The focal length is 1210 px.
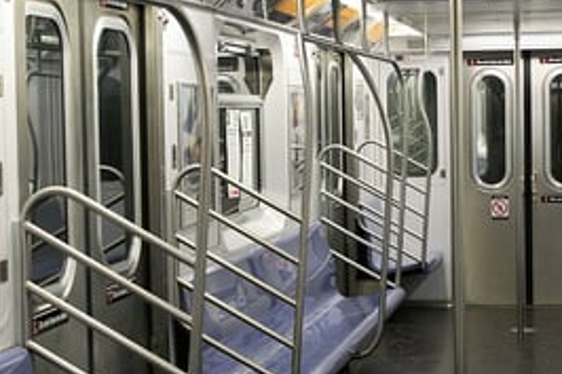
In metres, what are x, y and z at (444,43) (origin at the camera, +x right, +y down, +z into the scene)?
(1.42, -1.25, 10.47)

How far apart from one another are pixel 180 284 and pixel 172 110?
76 centimetres

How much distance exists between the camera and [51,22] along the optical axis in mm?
4485

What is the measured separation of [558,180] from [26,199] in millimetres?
6789

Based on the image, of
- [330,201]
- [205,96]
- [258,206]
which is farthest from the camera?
[330,201]

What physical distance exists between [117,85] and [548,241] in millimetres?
5969

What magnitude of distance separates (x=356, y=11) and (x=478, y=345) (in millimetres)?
2574

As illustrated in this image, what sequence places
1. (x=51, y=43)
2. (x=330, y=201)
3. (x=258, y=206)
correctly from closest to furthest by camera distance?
(x=51, y=43) < (x=258, y=206) < (x=330, y=201)

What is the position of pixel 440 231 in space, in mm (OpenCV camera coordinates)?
(1365, 380, 10277)

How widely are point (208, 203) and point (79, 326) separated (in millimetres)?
1284

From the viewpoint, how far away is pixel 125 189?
5125 mm

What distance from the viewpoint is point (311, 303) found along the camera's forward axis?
288 inches

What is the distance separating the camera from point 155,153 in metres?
5.20

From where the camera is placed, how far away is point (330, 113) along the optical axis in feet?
29.7

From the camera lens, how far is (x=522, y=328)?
8819 millimetres

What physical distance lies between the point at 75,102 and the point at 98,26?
357 mm

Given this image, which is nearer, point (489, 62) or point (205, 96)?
point (205, 96)

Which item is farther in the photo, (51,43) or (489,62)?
(489,62)

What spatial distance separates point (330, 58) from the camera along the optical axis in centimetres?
888

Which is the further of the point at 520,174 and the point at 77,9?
the point at 520,174

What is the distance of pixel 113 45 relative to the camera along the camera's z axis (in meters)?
5.01

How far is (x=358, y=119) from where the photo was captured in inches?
383

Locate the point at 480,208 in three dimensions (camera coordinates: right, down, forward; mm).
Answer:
(1711, 181, 10281)
